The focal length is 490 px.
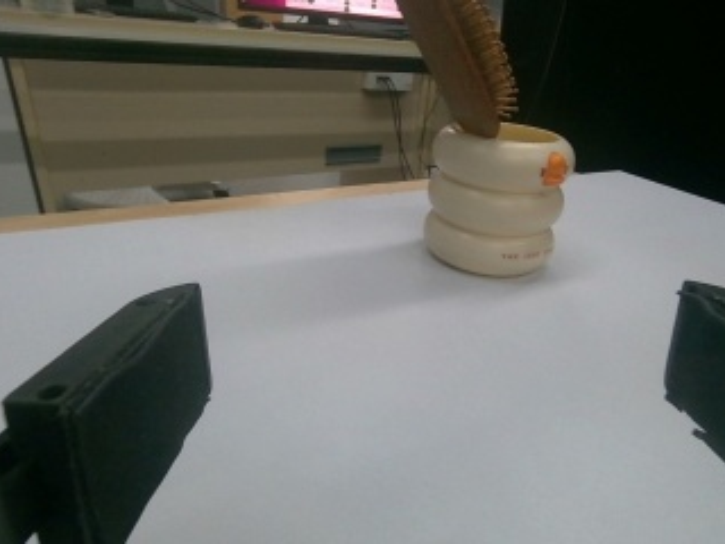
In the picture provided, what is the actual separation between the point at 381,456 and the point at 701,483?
0.136 meters

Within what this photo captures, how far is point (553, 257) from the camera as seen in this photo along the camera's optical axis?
1.327 ft

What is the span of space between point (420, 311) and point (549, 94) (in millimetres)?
1377

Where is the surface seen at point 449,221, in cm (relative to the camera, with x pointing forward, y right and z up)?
(35.8, 6.4, 3.7)

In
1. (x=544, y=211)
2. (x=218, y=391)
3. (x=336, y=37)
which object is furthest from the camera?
(x=336, y=37)

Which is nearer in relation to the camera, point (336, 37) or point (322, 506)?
point (322, 506)

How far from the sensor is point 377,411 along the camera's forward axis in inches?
8.99

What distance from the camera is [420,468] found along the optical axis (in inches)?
7.88

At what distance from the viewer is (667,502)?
190mm

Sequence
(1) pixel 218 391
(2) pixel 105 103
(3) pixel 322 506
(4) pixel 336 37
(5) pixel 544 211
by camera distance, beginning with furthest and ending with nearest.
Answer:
(4) pixel 336 37 → (2) pixel 105 103 → (5) pixel 544 211 → (1) pixel 218 391 → (3) pixel 322 506

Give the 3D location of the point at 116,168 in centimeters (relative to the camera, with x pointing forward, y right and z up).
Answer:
(136.6, -66.9, 28.1)

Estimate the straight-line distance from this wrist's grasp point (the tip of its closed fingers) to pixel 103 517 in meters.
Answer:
0.073

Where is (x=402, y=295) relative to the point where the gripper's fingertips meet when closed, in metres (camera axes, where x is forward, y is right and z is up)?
(0.216, 0.012, -0.008)

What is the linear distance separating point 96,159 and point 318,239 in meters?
1.175

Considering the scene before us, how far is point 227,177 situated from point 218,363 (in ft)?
4.458

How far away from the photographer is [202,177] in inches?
58.62

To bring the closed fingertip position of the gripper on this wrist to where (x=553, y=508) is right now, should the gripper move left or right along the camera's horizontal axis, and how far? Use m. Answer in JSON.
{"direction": "right", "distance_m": 0.059}

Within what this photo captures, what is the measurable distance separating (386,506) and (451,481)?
30mm

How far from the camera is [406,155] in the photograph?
1.769m

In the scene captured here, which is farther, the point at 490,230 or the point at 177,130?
the point at 177,130

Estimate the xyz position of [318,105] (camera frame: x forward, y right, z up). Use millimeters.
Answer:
(1538, -135, 518)

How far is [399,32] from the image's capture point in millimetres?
1781

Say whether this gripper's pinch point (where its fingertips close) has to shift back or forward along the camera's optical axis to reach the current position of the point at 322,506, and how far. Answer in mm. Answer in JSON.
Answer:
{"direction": "forward", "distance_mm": 68}

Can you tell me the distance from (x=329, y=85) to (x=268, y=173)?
1.096ft

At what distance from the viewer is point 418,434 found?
21.7cm

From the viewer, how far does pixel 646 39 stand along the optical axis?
1.364 m

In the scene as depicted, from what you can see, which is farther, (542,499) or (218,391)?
(218,391)
